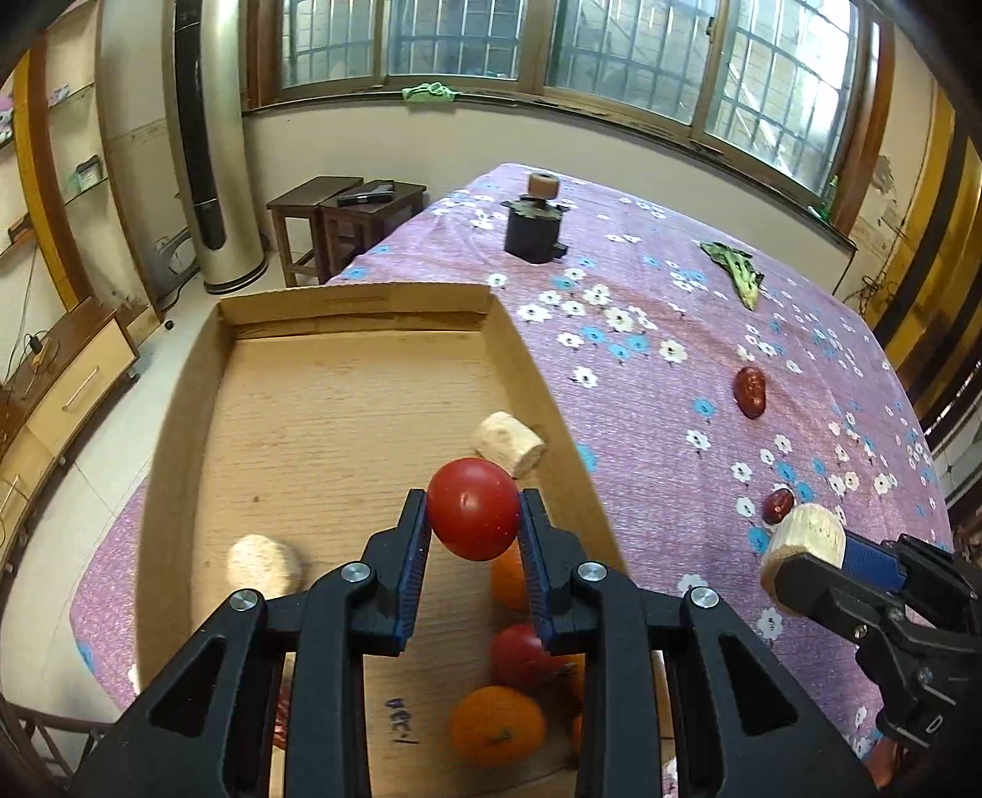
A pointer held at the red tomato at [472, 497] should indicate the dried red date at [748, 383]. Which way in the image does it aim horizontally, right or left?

Right.

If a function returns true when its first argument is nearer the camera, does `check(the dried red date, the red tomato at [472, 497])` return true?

No.

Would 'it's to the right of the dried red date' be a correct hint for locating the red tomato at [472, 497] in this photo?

No.

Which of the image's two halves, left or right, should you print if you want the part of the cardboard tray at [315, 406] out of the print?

Right.

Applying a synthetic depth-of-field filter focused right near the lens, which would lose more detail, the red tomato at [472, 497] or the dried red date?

The dried red date.

